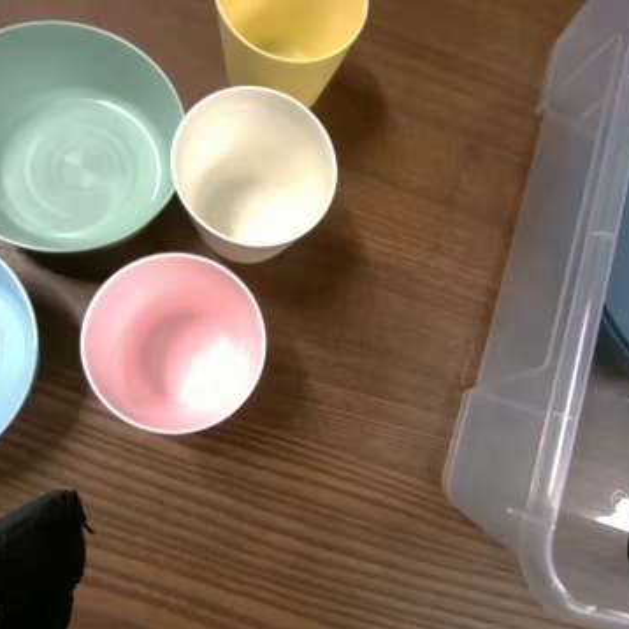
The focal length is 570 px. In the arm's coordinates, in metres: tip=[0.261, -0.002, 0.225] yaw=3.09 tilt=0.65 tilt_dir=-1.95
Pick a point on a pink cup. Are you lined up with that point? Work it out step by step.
Pink cup: at (174, 331)
Where the gripper would land, going straight down: (257, 440)
Gap right in the image ≈ -0.048 m
Gap up in the image ≈ 0.060 m
Image right, in the arm's axes = (cos(yaw), sin(yaw)) = (cos(3.09), sin(3.09)) = (-0.999, 0.052)
Image up, in the arm's axes = (-sin(yaw), cos(yaw)) = (-0.052, -0.999)
Move = gap right * image right + gap up * image up = -0.048 * (-0.999, 0.052) + 0.060 * (-0.052, -0.999) = (0.045, -0.062) m
Target = tip + move = (0.261, -0.002) + (0.045, -0.062) = (0.306, -0.064) m
Length of the move = sqrt(0.045^2 + (-0.062)^2) = 0.077 m
Lined up (within 0.02 m)? 0.077 >= 0.02, so no
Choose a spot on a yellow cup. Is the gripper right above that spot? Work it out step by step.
Yellow cup: at (287, 37)
Where the gripper would land, going straight down: (257, 440)
Gap right in the image ≈ 0.006 m
Gap up in the image ≈ 0.247 m
Image right, in the arm's axes = (cos(yaw), sin(yaw)) = (cos(3.09), sin(3.09)) = (-0.999, 0.052)
Image up, in the arm's axes = (-sin(yaw), cos(yaw)) = (-0.052, -0.999)
Move = gap right * image right + gap up * image up = 0.006 * (-0.999, 0.052) + 0.247 * (-0.052, -0.999) = (-0.019, -0.246) m
Target = tip + move = (0.261, -0.002) + (-0.019, -0.246) = (0.242, -0.248) m
Length of the move = sqrt((-0.019)^2 + (-0.246)^2) = 0.247 m
Lined up (within 0.02 m)? 0.247 >= 0.02, so no
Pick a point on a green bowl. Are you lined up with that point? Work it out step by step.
Green bowl: at (53, 108)
Where the gripper would land, going straight down: (257, 440)
Gap right in the image ≈ -0.123 m
Gap up in the image ≈ 0.184 m
Image right, in the arm's axes = (cos(yaw), sin(yaw)) = (cos(3.09), sin(3.09)) = (-0.999, 0.052)
Image up, in the arm's axes = (-sin(yaw), cos(yaw)) = (-0.052, -0.999)
Move = gap right * image right + gap up * image up = -0.123 * (-0.999, 0.052) + 0.184 * (-0.052, -0.999) = (0.113, -0.190) m
Target = tip + move = (0.261, -0.002) + (0.113, -0.190) = (0.374, -0.192) m
Length of the move = sqrt(0.113^2 + (-0.190)^2) = 0.221 m
Lined up (within 0.02 m)? 0.221 >= 0.02, so no
